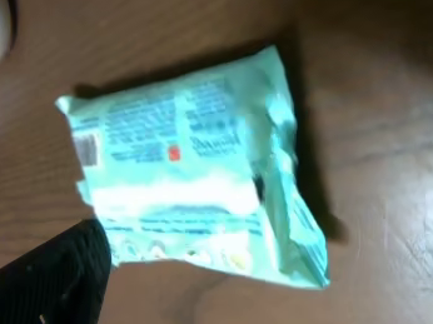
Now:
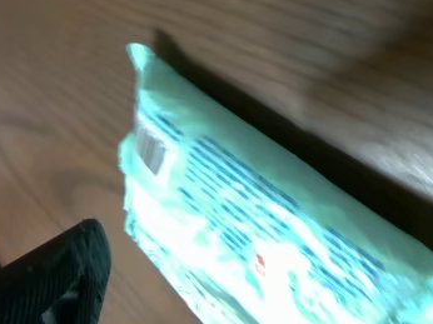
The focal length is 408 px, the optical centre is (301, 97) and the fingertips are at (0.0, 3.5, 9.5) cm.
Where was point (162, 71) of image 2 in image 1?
[80, 102]
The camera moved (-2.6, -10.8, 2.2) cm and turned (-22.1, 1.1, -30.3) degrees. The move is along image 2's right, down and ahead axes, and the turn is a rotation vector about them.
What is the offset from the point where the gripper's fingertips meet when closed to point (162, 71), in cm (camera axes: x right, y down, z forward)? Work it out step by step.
In image 1: (80, 102)
Lens distortion: small
Without the rotation = (80, 102) rotated by (22.1, -1.1, 30.3) degrees = (116, -193)
Disparity in y = -193 − 71 = -264 px
Pixels from centre = -193 − 97 = -290 px
Depth = (focal length × move down − pixels from centre × move ahead) / disparity = (408 × (-10.8) − (-290) × 2.2) / (-264) = (-4406.4 − (-638)) / (-264) = -3768.4 / (-264) = 14.3 cm
Right of the camera = (x − centre x) × depth / focal length = (162 − 301) × 14.3 / 408 = -4.9 cm
Down from the camera = (y − centre y) × depth / focal length = (71 − 97) × 14.3 / 408 = -0.9 cm
Offset = (right, down, depth) − fingertips = (-4.9, -0.9, 14.3) − (0.0, 3.5, 9.5) = (-4.9, -4.4, 4.8) cm
Is that point where the fingertips would close? no
